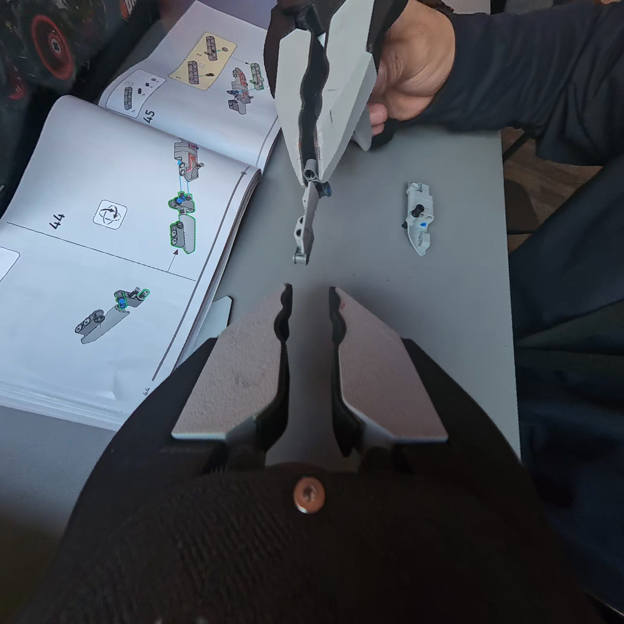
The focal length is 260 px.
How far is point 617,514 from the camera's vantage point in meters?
0.17

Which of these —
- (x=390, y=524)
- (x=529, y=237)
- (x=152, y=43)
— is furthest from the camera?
(x=529, y=237)

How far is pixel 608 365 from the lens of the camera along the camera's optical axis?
0.19m

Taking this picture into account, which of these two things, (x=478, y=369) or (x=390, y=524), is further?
(x=478, y=369)

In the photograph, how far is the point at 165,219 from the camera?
16.6 cm

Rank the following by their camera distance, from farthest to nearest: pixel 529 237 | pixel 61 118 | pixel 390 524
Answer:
pixel 529 237 → pixel 61 118 → pixel 390 524

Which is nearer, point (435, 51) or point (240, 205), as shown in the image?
point (240, 205)

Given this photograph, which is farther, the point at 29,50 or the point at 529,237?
the point at 529,237

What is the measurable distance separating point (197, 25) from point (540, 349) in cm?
44.8

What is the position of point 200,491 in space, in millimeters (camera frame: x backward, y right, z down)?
(-50, -21, 34)

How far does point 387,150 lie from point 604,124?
213 mm

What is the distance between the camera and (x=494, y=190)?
0.911ft

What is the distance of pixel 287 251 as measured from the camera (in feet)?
0.64

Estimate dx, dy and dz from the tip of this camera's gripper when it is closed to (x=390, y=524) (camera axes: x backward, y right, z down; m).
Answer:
(0.106, 0.014, 0.052)

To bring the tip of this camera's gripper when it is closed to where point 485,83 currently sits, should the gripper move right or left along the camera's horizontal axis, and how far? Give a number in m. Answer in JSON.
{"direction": "right", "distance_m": 0.163}

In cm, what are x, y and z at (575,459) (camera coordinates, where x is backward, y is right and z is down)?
(-19.8, 19.9, 11.1)

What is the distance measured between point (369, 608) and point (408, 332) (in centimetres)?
17.4

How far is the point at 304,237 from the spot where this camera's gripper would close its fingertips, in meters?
0.03

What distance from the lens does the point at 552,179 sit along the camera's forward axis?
1636 millimetres

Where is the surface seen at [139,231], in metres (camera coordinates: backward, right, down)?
(-0.163, -0.107, -0.050)

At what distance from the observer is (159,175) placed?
16.9cm

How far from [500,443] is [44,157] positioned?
0.26 meters

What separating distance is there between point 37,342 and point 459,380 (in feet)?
0.86

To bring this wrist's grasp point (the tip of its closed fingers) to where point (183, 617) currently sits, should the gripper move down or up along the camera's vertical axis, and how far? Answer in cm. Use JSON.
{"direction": "down", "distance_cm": 5.8}

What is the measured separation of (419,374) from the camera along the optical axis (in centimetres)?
8.0

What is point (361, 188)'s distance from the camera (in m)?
0.23

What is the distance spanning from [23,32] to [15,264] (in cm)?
12.6
